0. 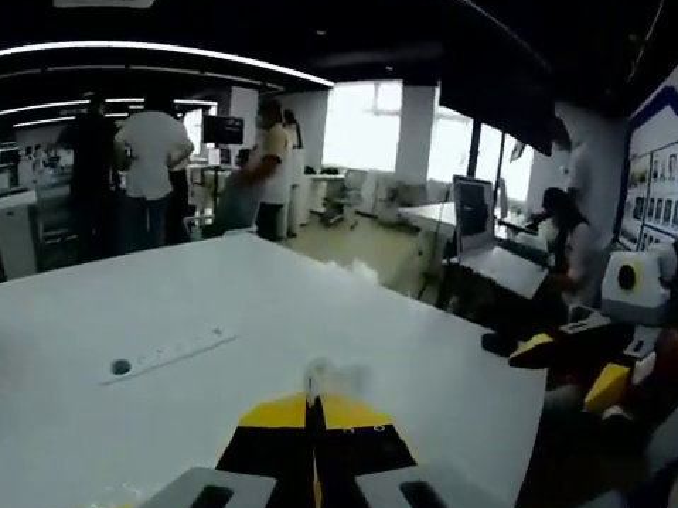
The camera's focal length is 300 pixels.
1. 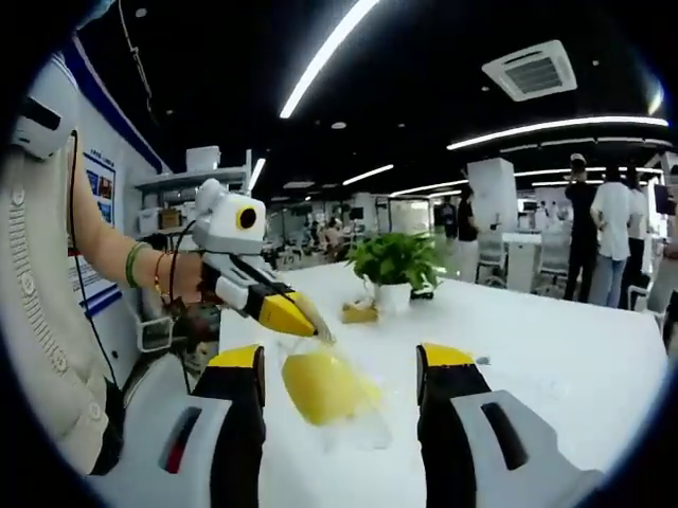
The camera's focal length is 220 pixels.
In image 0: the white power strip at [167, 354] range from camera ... 0.46 metres.
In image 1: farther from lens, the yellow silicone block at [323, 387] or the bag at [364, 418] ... The bag.
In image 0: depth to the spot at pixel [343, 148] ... 5.65 metres.
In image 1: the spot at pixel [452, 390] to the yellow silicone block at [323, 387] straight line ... 0.13 metres.
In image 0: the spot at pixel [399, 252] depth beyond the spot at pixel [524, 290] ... 3.21 metres.
